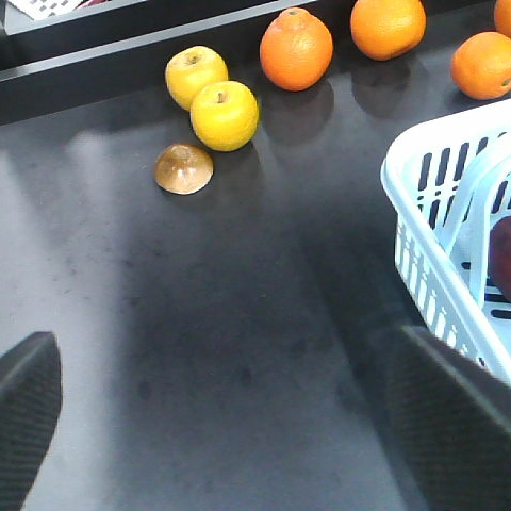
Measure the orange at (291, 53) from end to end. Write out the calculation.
True size: about 9.0 cm
Edge pixels: (268, 77), (322, 23)
Apparent size = sqrt((322 - 268)^2 + (77 - 23)^2) = 76 px
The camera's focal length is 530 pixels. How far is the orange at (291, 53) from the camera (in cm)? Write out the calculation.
Depth = focal length * true size / apparent size = 530 * 9.0 / 76 = 62.8 cm
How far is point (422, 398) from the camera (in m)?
0.106
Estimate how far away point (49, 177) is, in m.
0.668
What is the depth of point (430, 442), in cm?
10.4
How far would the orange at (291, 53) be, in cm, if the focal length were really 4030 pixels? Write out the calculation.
Depth = focal length * true size / apparent size = 4030 * 9.0 / 76 = 477.2 cm
